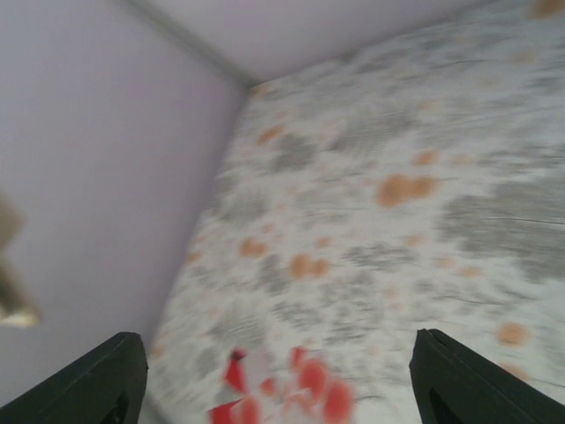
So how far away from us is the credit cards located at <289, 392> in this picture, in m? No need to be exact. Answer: 0.48
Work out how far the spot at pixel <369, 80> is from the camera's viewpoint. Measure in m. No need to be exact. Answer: 0.60
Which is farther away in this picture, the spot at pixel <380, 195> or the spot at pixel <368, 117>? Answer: spot at pixel <368, 117>
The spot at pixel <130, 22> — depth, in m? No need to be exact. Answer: 0.76
